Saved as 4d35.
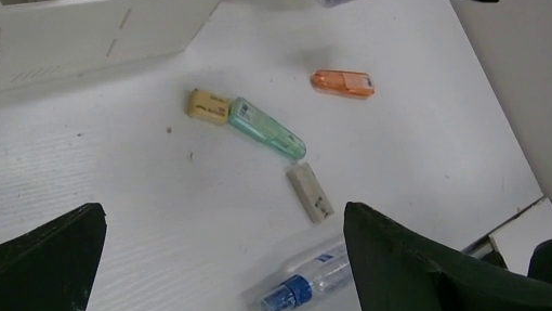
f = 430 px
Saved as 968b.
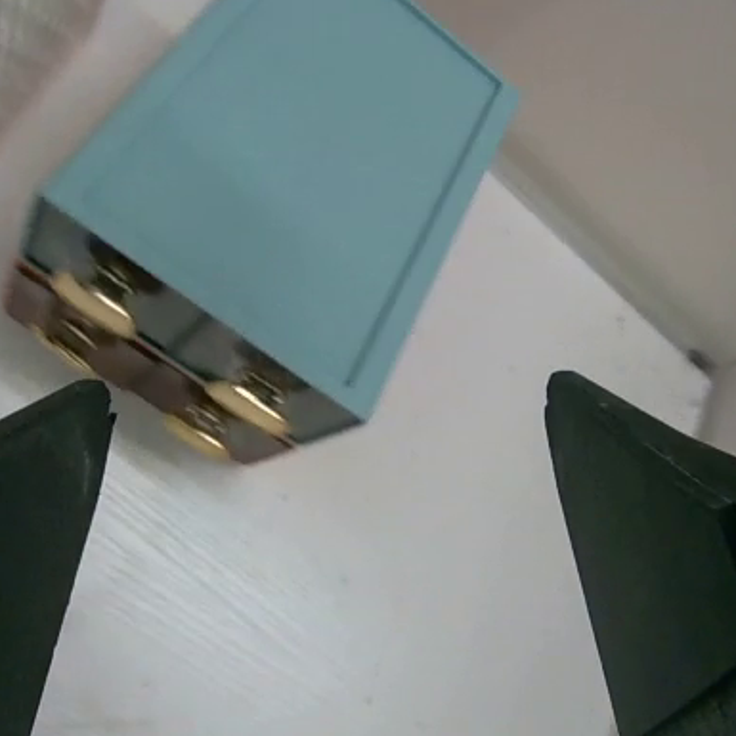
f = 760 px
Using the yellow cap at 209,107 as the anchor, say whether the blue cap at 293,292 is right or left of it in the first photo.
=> right
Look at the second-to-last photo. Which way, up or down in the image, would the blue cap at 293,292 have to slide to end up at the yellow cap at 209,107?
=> up
